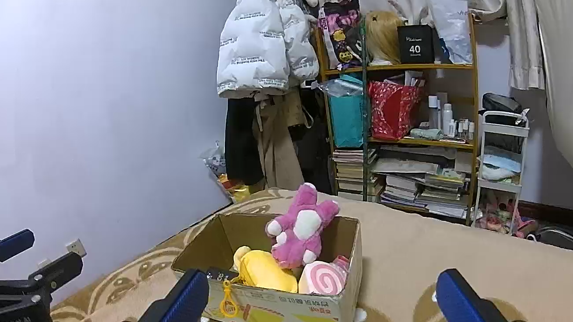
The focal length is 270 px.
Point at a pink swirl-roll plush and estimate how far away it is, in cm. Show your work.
Pixel: (324, 279)
Endpoints: (302, 272), (346, 277)
Size in the image = √((346 - 302)² + (277 - 272)²) = 44 px
Actual size ≈ 5.7 cm
Depth = focal length × actual size / size in the image = 270 × 5.7 / 44 = 35.0 cm
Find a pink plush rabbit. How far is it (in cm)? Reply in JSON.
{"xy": [302, 231], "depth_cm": 35.3}
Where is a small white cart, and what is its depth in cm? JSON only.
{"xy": [500, 173], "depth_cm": 90.2}
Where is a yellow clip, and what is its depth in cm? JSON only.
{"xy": [229, 307], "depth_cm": 31.5}
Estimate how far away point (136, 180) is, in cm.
109.9
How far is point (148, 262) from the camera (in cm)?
52.6
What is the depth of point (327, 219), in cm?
37.1
